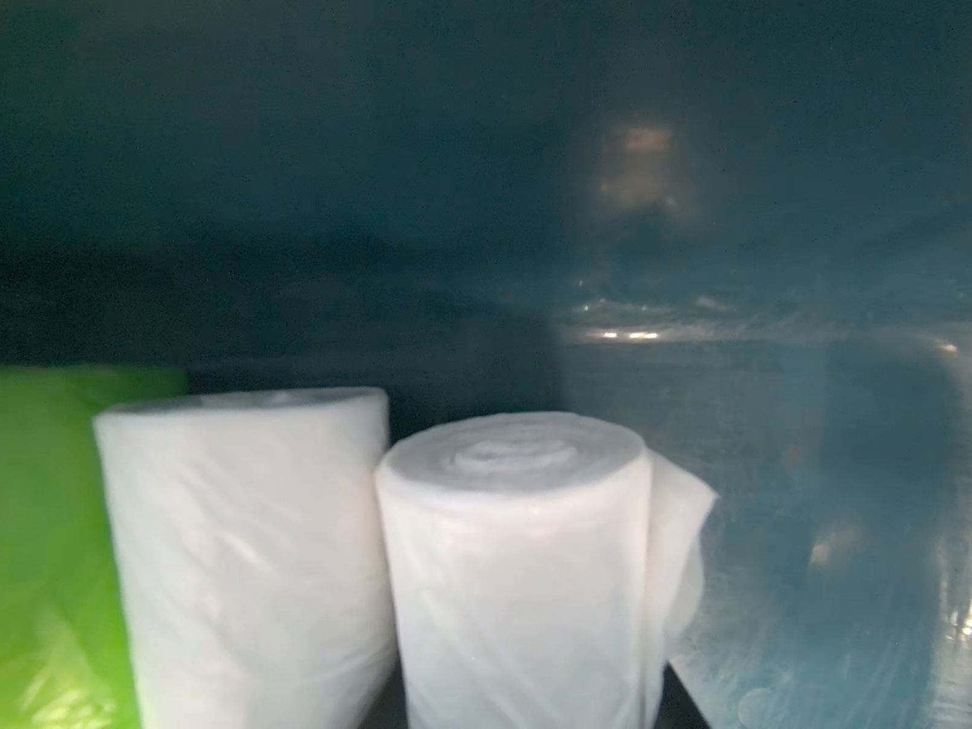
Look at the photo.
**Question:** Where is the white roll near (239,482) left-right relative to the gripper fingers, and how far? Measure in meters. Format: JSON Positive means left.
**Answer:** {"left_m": 0.044}

